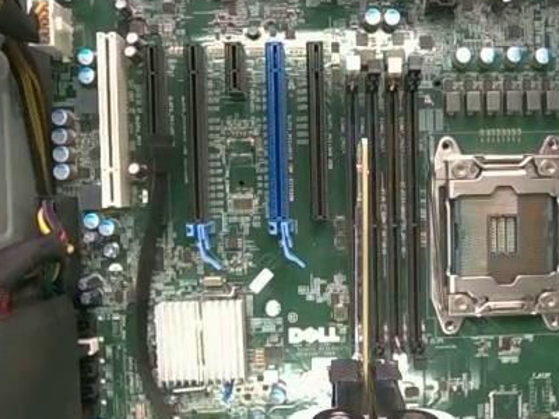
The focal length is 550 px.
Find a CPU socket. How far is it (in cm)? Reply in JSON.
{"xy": [502, 215], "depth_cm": 28.6}
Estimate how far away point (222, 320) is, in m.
0.280
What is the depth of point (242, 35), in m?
0.282
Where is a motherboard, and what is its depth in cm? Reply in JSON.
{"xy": [415, 180], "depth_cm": 28.5}
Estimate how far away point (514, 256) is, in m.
0.287
